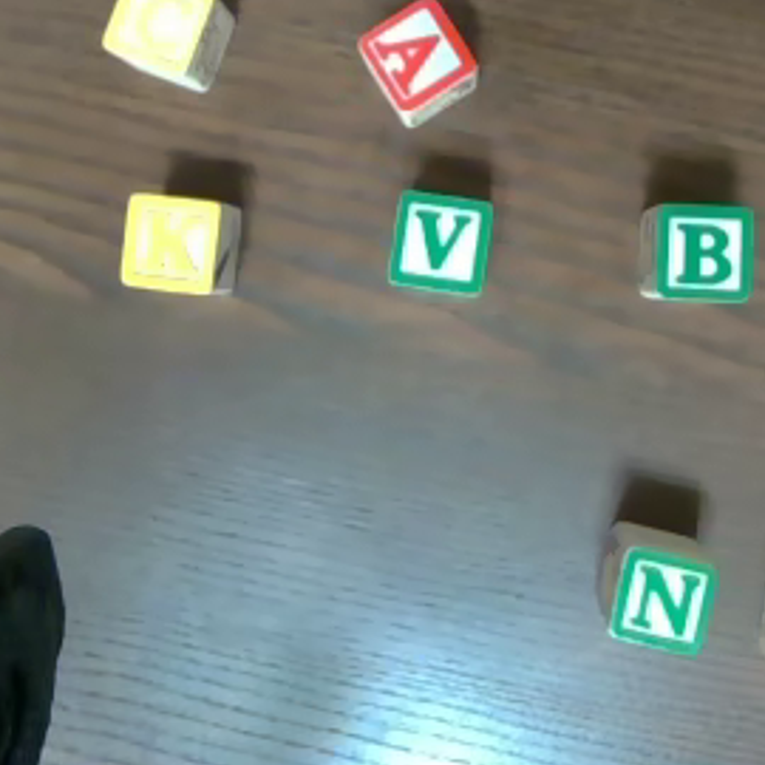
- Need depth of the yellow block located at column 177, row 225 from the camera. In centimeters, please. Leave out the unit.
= 29.6
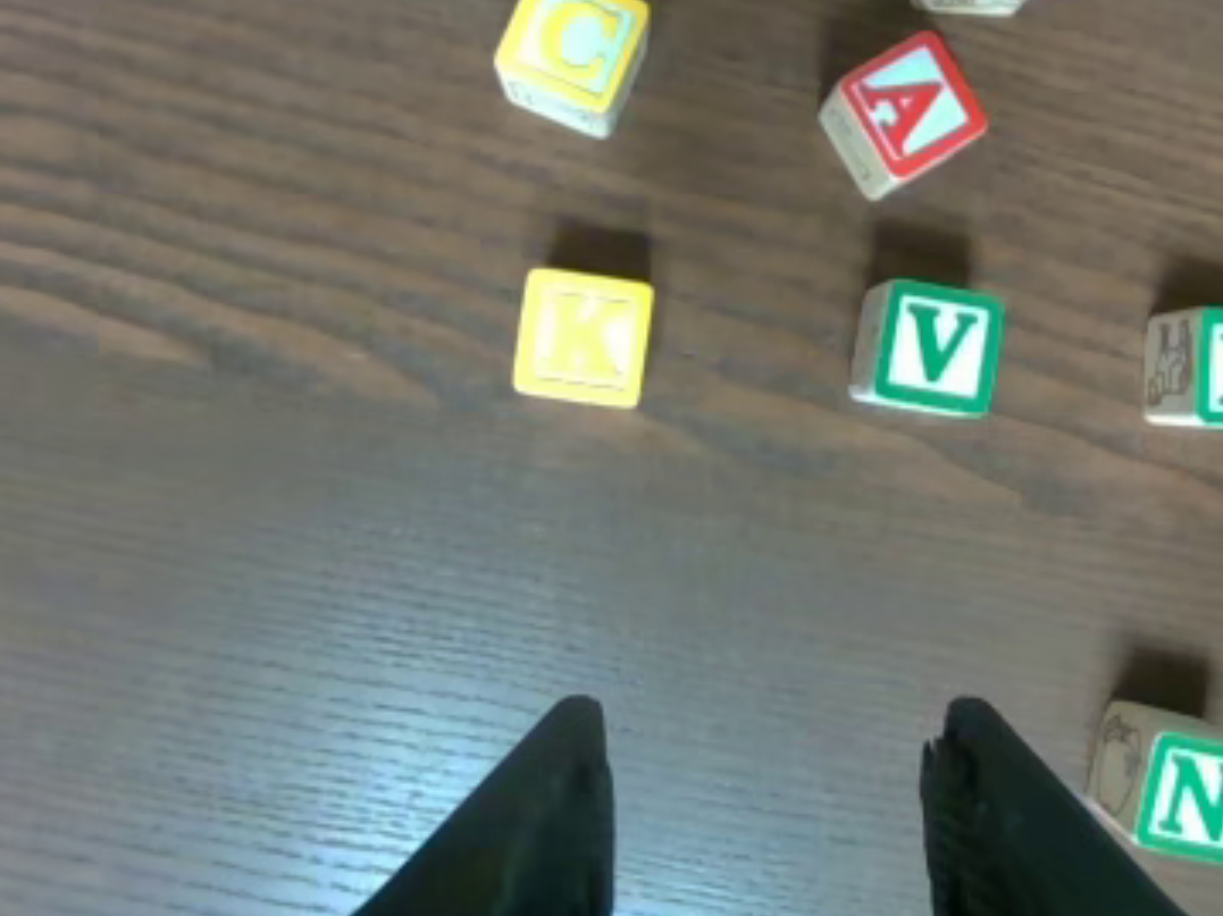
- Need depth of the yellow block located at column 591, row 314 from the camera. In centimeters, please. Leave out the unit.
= 26.4
